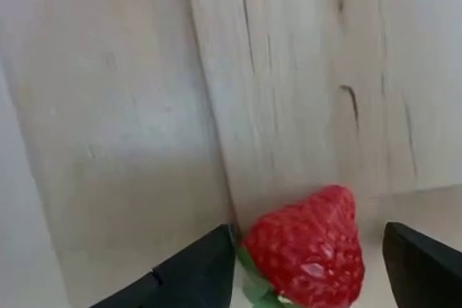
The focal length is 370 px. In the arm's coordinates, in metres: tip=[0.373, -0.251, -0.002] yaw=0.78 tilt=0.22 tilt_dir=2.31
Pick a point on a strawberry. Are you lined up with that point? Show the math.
Strawberry: at (301, 244)
Where the gripper would land: (319, 244)
Gap right in the picture ≈ -0.006 m
Gap up in the picture ≈ 0.005 m
Picture right, in the arm's axes = (cos(yaw), sin(yaw)) = (cos(0.78), sin(0.78)) = (0.711, 0.703)
Picture up, in the arm's axes = (-sin(yaw), cos(yaw)) = (-0.703, 0.711)
Move = gap right × picture right + gap up × picture up = -0.006 × (0.711, 0.703) + 0.005 × (-0.703, 0.711) = (-0.008, -0.001) m
Target = tip + move = (0.373, -0.251) + (-0.008, -0.001) = (0.365, -0.252) m
Distance to move = √((-0.008)² + (-0.001)²) = 0.008 m
Lined up (within 0.02 m)? 0.008 < 0.02, so yes
